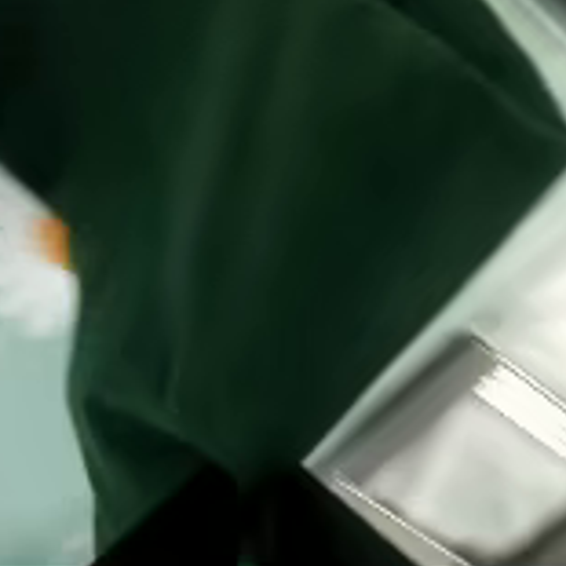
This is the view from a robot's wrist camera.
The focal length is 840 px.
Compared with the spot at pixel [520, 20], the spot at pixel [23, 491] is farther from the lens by 104 millimetres.
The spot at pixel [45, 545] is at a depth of 508 millimetres.
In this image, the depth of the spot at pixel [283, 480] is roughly 170 millimetres.
